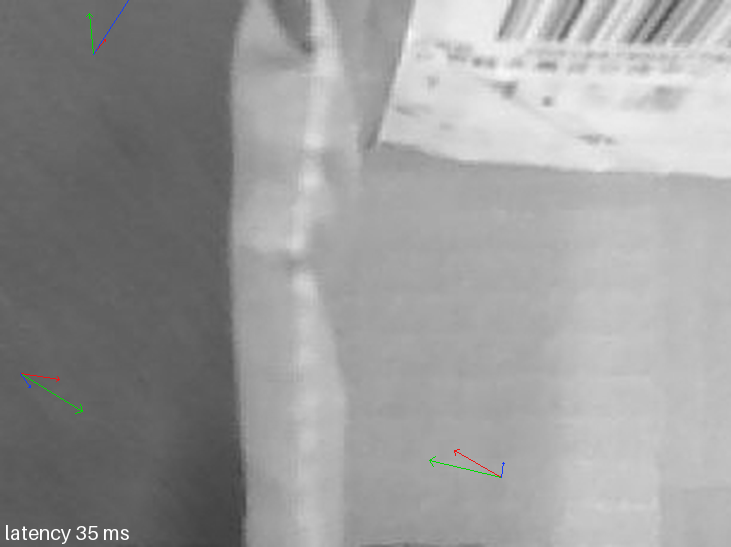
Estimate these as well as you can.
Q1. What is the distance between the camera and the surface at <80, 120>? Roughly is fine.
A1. 0.32 m

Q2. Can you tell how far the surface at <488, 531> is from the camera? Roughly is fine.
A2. 0.26 m

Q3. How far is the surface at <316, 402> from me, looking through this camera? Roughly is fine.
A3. 0.09 m

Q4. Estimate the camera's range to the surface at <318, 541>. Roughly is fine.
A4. 0.08 m

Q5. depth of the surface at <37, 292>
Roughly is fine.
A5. 0.31 m

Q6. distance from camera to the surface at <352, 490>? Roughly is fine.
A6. 0.25 m

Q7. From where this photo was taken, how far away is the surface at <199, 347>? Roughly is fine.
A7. 0.31 m

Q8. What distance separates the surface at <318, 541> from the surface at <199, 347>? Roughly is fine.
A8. 0.23 m

